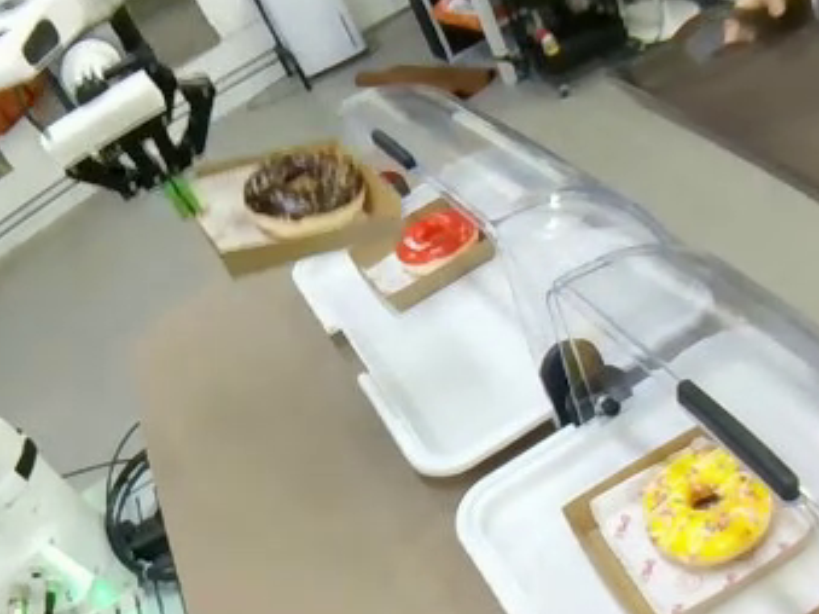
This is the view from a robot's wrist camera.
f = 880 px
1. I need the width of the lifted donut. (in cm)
9.0 cm
